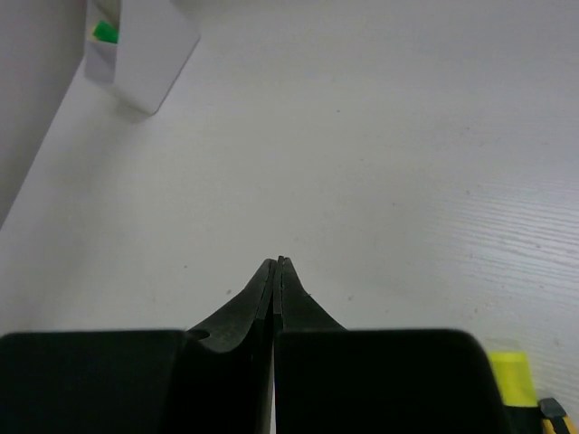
What's the range from the camera to point x=233, y=325 (millimeters)? Leave out the unit.
79

Tell me which of point x=380, y=312 and point x=265, y=120 is more distant from the lens.
point x=265, y=120

Quick one: point x=533, y=60 or point x=366, y=95, which is farther out from the camera?
point x=366, y=95

how far point x=533, y=60 from point x=353, y=67
In millimeters, please. Leave out the unit.
163

Using depth, how far is point x=366, y=95 from point x=323, y=23 (millimeters)? Leave out the unit.
128

What is the Euclidean distance between point x=233, y=325 and point x=265, y=120 (millimeters)? Leave out the unit.
364

At what distance from the camera does point x=323, y=23 appear (millimeters)? Leave out the unit.
420

